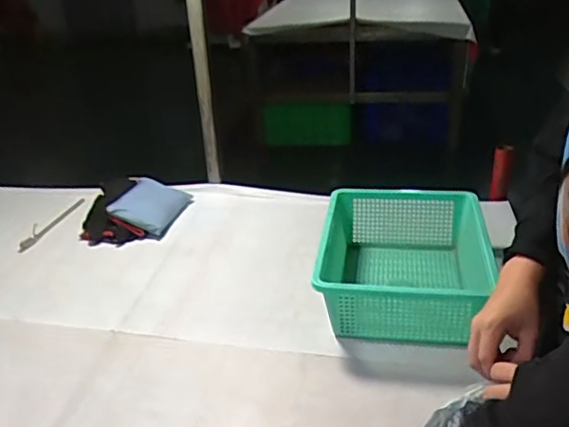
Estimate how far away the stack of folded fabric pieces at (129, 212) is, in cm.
113.0
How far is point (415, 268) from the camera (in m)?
0.803
